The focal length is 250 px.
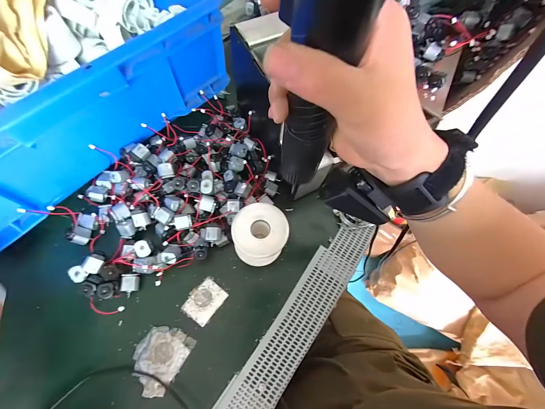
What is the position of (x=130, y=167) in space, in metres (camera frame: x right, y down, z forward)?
(-0.194, -0.050, 0.337)

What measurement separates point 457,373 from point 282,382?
89.8 centimetres

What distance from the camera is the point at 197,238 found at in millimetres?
316

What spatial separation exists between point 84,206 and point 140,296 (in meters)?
0.147

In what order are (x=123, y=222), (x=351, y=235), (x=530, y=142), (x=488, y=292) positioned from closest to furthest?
(x=488, y=292)
(x=123, y=222)
(x=351, y=235)
(x=530, y=142)

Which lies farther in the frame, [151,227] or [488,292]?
[151,227]

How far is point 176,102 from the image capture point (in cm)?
33.9

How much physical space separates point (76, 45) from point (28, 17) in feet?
0.203

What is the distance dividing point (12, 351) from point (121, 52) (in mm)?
389

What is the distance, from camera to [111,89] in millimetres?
251

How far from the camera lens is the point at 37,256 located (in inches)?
13.18

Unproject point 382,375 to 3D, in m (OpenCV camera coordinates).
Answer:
(0.150, 0.234, 0.337)

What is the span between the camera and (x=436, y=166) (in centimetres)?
15.6

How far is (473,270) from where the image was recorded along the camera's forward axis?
230 millimetres

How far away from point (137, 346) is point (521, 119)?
4.469 feet

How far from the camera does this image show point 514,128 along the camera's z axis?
95.8 cm

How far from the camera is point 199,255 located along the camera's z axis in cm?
29.6

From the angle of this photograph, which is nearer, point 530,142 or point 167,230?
point 167,230

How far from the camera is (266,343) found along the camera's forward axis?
29.3 cm

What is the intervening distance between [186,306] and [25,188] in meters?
0.218

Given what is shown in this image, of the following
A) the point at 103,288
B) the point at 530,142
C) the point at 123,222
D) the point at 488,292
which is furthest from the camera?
the point at 530,142

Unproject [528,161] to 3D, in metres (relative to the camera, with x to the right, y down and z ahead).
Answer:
(0.961, -0.162, 0.923)
